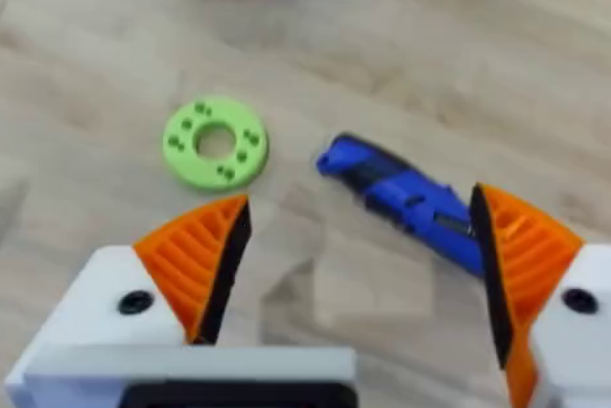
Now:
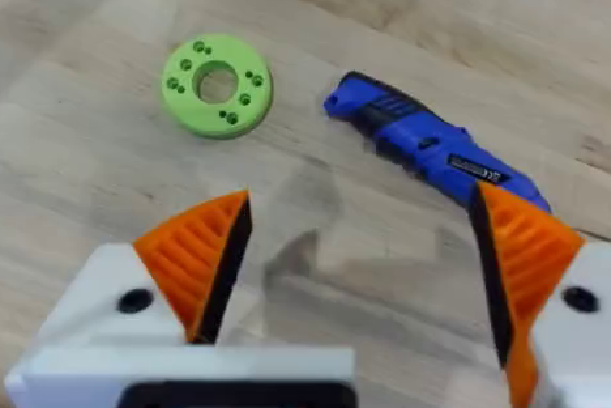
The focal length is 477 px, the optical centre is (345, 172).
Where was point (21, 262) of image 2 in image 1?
[15, 314]
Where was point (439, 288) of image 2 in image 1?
[428, 342]
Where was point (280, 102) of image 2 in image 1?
[275, 161]
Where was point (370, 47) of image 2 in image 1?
[361, 110]
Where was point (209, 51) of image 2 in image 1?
[209, 112]
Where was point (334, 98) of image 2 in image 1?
[326, 158]
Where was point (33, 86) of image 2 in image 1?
[41, 144]
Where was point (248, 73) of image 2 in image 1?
[246, 132]
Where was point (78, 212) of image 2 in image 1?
[76, 265]
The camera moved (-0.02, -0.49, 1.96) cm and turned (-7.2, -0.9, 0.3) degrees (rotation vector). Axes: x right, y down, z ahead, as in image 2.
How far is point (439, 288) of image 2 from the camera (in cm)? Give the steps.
In image 1: (428, 342)
Lens distortion: small
With the camera's turn undone = (428, 342) rotated by (7.2, 0.9, -0.3) degrees = (433, 277)
Parallax in y = 277 − 288 = -11 px
Pixels from centre = 277 − 172 = 105 px
Depth = (focal length × move down − pixels from centre × move ahead) ÷ parallax = (477 × (-0.49) − 105 × 1.96) ÷ (-11) = (-233.73 − 205.8) ÷ (-11) = -439.53 ÷ (-11) = 40.0 cm
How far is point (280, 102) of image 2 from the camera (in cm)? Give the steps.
In image 1: (275, 161)
Lens distortion: small
With the camera's turn undone = (275, 161) rotated by (7.2, 0.9, -0.3) degrees = (282, 101)
Parallax in x = 282 − 280 = 2 px, too small to triangulate
Depth ≈ 41.9 cm
